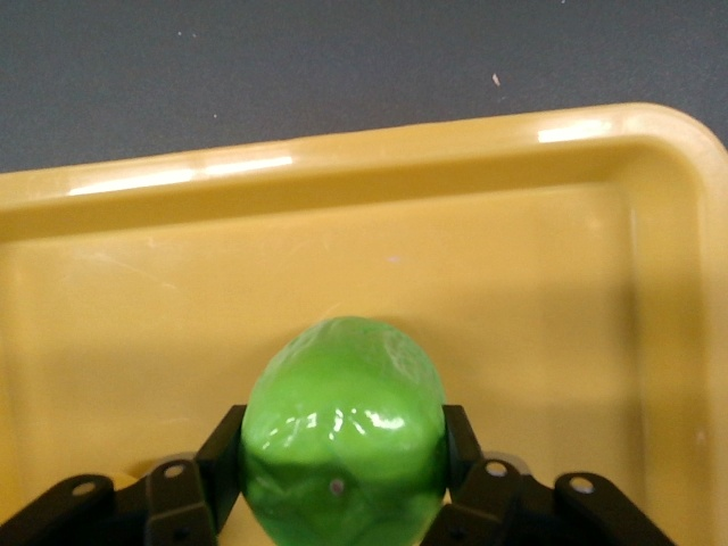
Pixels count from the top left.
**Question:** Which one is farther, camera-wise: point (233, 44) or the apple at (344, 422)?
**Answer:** point (233, 44)

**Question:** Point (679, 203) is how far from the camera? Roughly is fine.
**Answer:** about 162 millimeters

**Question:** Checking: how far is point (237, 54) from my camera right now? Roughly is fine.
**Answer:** about 187 millimeters

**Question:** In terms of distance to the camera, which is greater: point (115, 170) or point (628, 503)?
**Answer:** point (115, 170)

